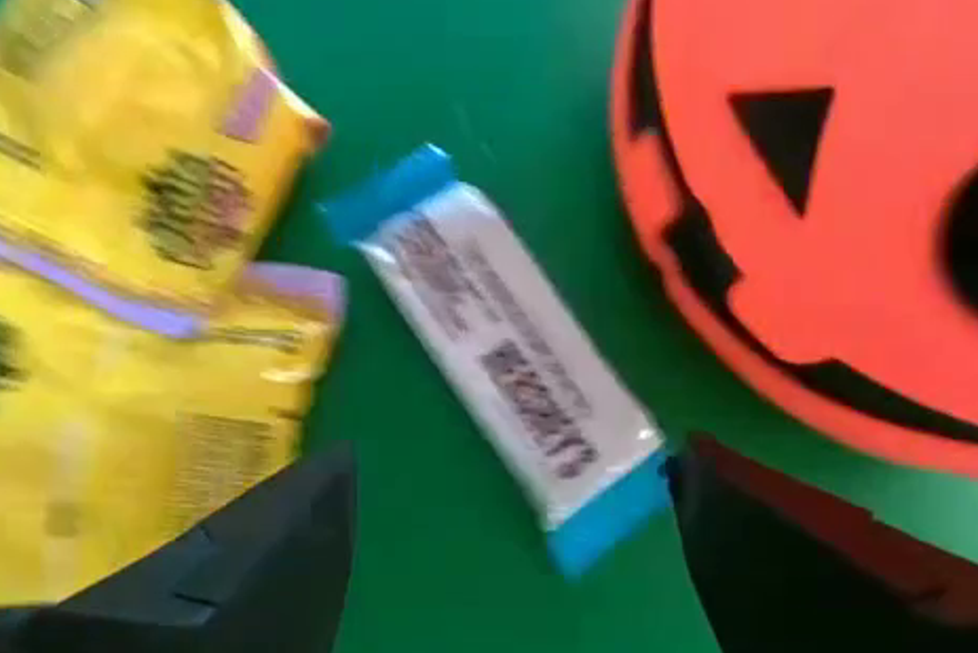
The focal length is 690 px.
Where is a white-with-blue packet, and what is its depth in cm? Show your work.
Position in the image: (497, 358)
Opposite edges: (388, 170), (630, 531)
Size in pixels = √((630 - 388)² + (531 - 170)²) = 435 px
Actual size ≈ 9.4 cm
Depth = focal length × actual size / size in pixels = 690 × 9.4 / 435 = 14.9 cm
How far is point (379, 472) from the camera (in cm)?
14.1
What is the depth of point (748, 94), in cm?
9.2
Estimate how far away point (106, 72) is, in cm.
14.5
